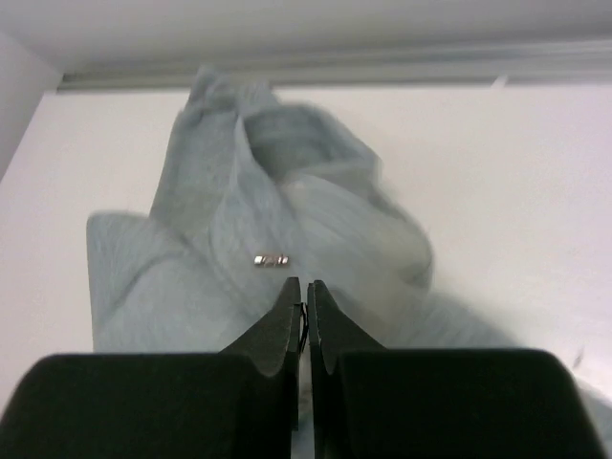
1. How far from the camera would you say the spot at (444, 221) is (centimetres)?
Depth: 30.4 centimetres.
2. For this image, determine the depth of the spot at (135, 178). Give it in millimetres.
About 481 millimetres.
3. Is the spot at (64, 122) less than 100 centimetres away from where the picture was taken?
Yep.
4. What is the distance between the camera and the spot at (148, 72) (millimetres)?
The spot at (148, 72) sits about 549 millimetres away.
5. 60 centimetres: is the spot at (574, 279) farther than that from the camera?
Nope.
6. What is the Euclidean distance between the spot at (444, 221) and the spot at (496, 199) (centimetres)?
Estimated: 4.3 centimetres.
